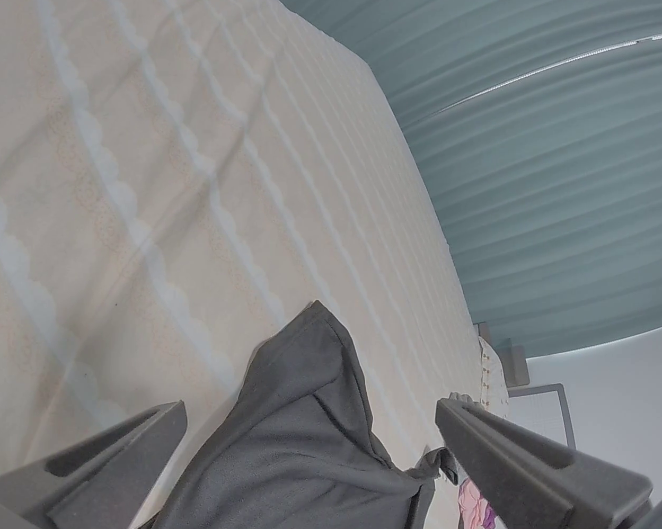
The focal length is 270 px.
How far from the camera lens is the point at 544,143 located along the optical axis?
1.128 m

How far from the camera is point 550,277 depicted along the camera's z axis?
1.389 meters

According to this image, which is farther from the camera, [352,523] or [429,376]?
[429,376]

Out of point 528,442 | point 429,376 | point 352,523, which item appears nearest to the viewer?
point 528,442

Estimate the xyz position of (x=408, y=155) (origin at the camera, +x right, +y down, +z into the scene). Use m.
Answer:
(0.314, -0.439, 1.054)

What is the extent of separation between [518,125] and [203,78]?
4.922 ft

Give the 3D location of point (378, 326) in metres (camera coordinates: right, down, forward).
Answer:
(0.070, 0.091, 0.395)

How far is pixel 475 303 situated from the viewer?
1665 millimetres

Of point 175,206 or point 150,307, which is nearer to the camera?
point 150,307

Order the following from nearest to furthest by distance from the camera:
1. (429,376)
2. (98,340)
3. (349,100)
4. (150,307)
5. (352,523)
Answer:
(98,340) < (150,307) < (352,523) < (429,376) < (349,100)

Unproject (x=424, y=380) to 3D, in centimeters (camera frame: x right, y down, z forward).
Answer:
(19.0, 23.1, 51.0)

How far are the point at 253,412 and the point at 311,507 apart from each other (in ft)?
0.425

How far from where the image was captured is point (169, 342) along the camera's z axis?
15.1cm

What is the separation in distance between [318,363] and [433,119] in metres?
1.471

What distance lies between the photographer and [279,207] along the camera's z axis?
276 millimetres

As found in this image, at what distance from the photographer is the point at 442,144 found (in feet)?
4.424

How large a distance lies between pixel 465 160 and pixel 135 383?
5.220ft

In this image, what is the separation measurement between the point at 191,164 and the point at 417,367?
0.490m

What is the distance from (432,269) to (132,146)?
78.3 cm

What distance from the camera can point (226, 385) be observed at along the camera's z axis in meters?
0.175

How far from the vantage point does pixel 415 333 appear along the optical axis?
523 mm

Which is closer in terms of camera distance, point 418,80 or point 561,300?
point 418,80

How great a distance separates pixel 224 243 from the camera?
0.208 metres
